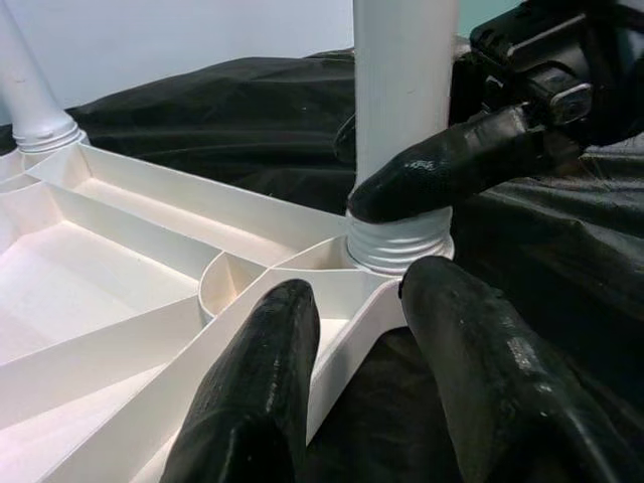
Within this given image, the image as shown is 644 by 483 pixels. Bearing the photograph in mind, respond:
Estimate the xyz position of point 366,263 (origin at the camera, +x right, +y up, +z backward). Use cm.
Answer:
(1.7, -1.0, -17.3)

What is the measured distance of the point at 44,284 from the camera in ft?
0.708

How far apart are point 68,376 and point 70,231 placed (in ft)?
0.420

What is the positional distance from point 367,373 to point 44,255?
0.199m

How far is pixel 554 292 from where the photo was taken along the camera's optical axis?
0.193m

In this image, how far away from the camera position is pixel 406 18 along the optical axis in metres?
0.131

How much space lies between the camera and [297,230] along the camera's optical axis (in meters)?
0.220

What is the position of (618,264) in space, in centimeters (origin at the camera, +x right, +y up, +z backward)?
(14.5, -1.2, -20.1)

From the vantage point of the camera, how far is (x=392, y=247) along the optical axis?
0.165 meters

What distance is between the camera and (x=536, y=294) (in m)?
0.194

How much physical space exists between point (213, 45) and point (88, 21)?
14.0 cm

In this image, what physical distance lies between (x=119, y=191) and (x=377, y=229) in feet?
0.699

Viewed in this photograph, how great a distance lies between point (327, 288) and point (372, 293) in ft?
0.064

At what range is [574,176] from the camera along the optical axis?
26.3cm

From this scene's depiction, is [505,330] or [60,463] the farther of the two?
[60,463]

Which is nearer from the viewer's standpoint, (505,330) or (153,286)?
(505,330)

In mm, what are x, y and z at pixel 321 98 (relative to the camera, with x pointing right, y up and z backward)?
(-4, 142, -406)

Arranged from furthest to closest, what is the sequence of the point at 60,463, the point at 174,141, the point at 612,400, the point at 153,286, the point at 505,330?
the point at 174,141, the point at 153,286, the point at 612,400, the point at 60,463, the point at 505,330

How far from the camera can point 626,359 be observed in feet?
0.534

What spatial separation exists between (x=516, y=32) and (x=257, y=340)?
0.144 m

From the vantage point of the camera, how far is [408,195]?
0.147 metres

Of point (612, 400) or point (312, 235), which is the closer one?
point (612, 400)

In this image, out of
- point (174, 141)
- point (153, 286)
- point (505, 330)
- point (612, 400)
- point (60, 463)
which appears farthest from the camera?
point (174, 141)
